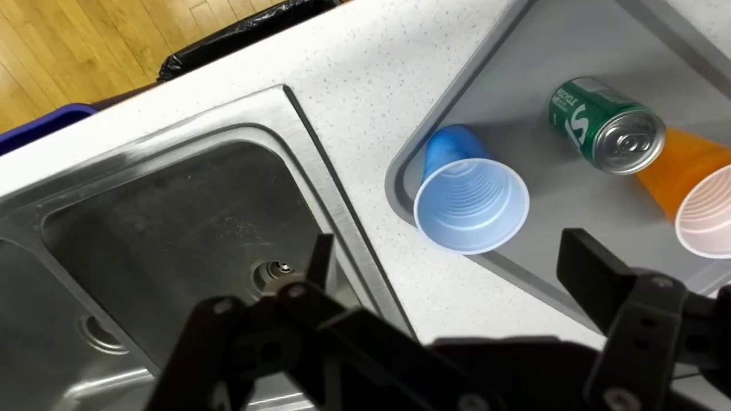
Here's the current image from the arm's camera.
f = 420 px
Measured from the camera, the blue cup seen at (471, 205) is 40 centimeters away.
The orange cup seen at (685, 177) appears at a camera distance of 36 centimeters.
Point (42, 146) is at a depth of 48 centimeters.
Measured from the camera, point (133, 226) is 66 centimeters away.
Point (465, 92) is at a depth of 42 centimeters.
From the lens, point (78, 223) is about 59 centimeters away.
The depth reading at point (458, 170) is 44 centimeters.
